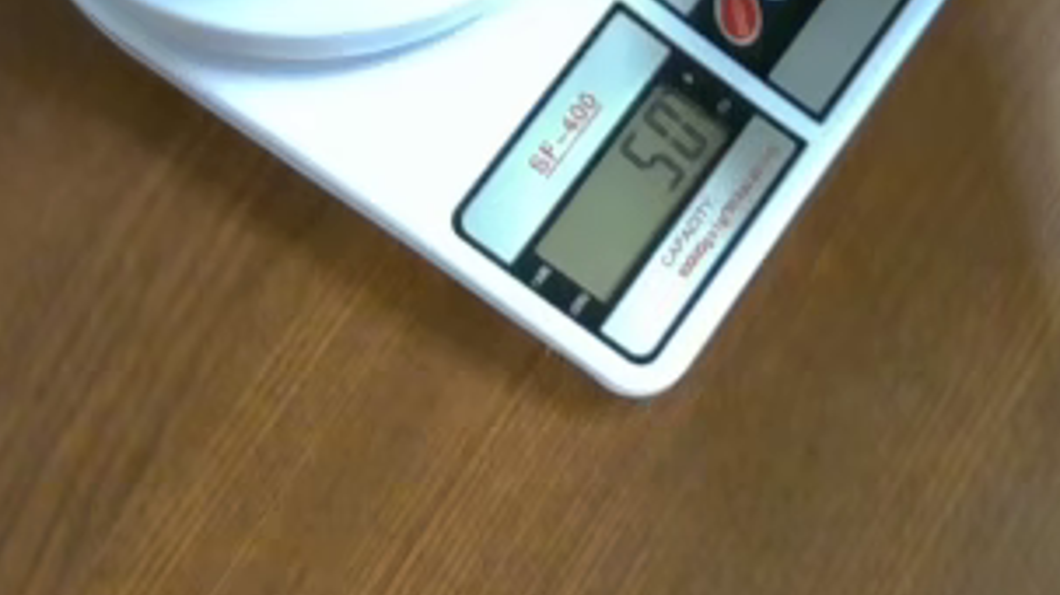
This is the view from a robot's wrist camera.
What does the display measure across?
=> 0.8 inches
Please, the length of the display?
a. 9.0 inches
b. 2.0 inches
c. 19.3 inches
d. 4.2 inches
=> b
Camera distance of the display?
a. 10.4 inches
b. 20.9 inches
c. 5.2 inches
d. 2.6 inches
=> a
